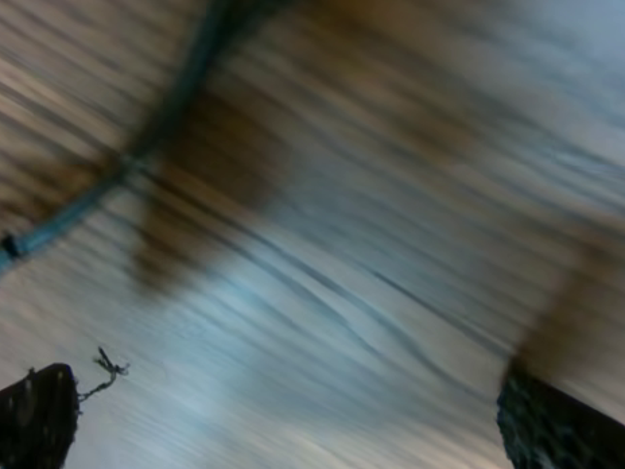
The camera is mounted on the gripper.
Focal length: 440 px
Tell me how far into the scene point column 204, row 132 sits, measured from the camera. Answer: 8.4cm.
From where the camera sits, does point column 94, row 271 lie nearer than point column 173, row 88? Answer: No.
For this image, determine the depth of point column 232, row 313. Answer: 10.6cm.
